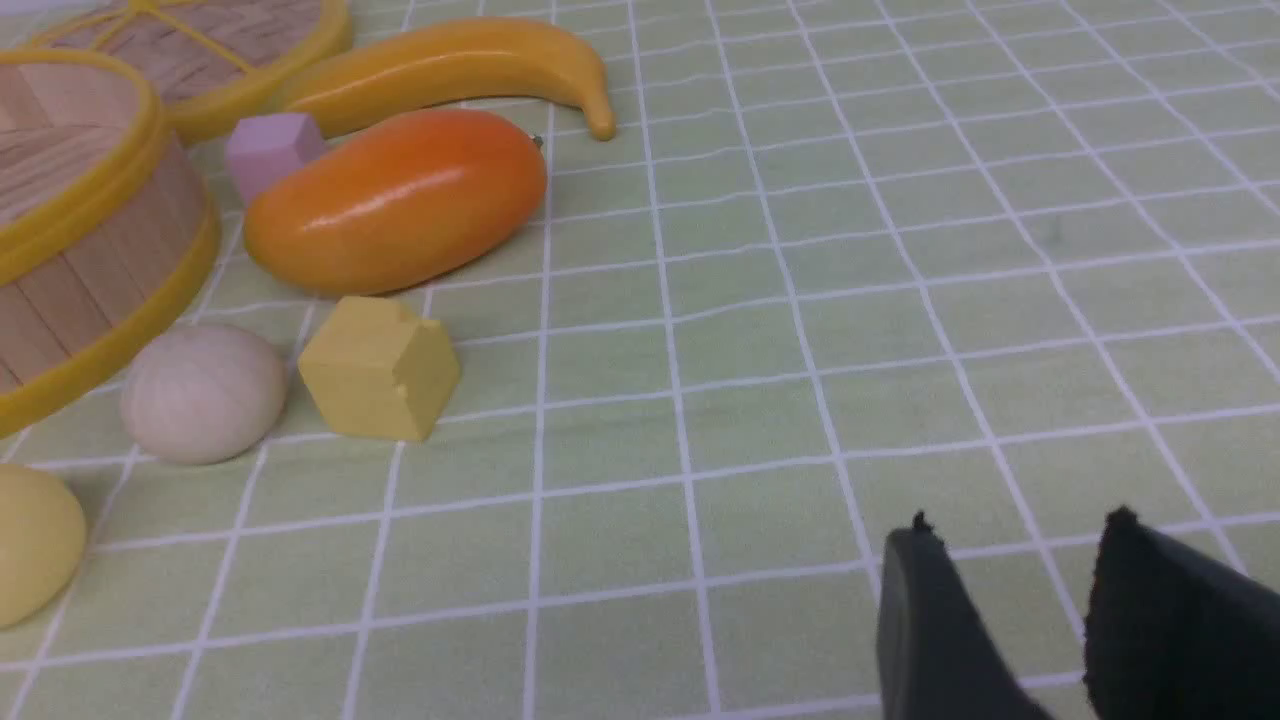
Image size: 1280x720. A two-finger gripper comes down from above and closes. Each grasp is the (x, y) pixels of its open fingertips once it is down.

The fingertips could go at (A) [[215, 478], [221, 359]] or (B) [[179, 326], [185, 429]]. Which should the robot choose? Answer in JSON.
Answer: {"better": "A", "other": "finger_hits_object"}

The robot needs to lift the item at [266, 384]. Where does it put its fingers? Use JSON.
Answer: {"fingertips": [[112, 477], [312, 351]]}

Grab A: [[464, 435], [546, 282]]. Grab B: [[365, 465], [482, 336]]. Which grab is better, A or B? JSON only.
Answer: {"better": "B", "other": "misses"}

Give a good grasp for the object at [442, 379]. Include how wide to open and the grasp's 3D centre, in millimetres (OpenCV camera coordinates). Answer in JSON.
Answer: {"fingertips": [[298, 393], [475, 406]], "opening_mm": 65, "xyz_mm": [-92, 8, 306]}

